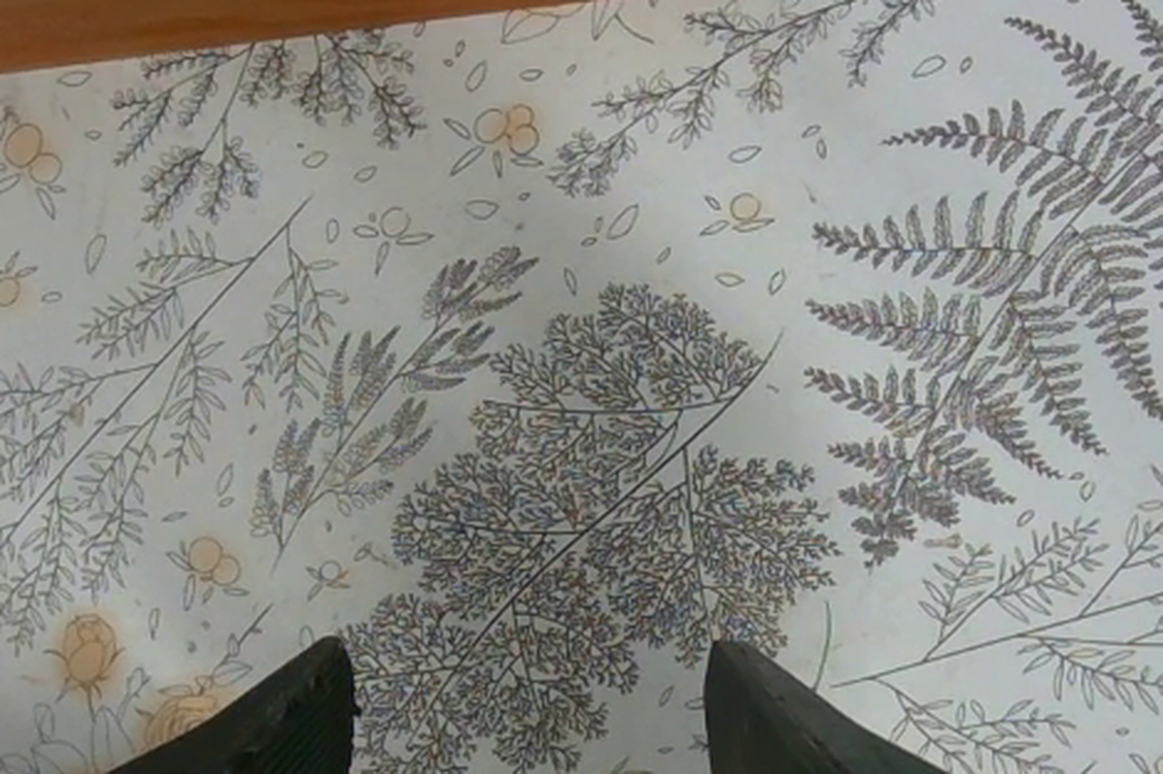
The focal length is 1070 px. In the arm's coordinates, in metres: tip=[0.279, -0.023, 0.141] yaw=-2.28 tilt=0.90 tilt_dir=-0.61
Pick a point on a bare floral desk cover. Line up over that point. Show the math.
Bare floral desk cover: pixel (830, 312)
Spot straight below the gripper: (605, 614)
Error right in the image: about 0.060 m
Error up in the image: about 0.079 m
Image right, in the arm's axes = (cos(yaw), sin(yaw)) = (cos(-2.28), sin(-2.28)) = (-0.651, -0.759)
Image up, in the arm's axes = (-sin(yaw), cos(yaw)) = (0.759, -0.651)
Move = error right * image right + error up * image up = 0.060 * (-0.651, -0.759) + 0.079 * (0.759, -0.651) = (0.021, -0.097) m
Target = tip + move = (0.279, -0.023) + (0.021, -0.097) = (0.300, -0.120) m
Distance to move = sqrt(0.021^2 + (-0.097)^2) = 0.099 m
Lined up already (within 0.02 m)? 0.099 >= 0.02, so no
